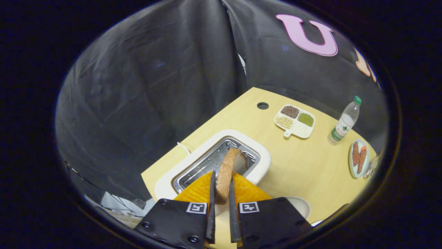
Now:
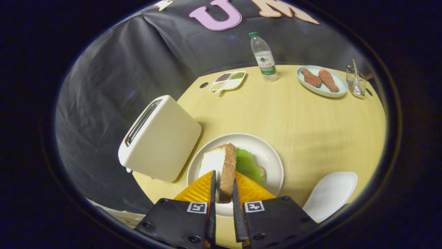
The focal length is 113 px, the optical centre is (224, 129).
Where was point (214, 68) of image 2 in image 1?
[275, 85]
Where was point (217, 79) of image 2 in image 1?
[282, 110]
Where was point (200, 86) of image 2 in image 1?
[257, 105]
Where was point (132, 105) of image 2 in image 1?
[162, 89]
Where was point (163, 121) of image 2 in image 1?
hidden
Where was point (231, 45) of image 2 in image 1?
[308, 73]
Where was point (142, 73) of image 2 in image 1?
[192, 54]
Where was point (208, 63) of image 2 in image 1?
[272, 77]
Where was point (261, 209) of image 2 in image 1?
on the gripper
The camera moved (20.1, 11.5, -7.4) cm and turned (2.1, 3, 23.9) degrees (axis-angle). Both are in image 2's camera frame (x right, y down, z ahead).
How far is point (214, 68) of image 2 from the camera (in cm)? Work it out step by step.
Match in image 1: (275, 85)
Lens distortion: too large to triangulate
Estimated depth: about 68.3 cm
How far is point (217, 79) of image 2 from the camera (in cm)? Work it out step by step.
Match in image 1: (282, 110)
Lens distortion: too large to triangulate
Estimated depth: about 51.0 cm
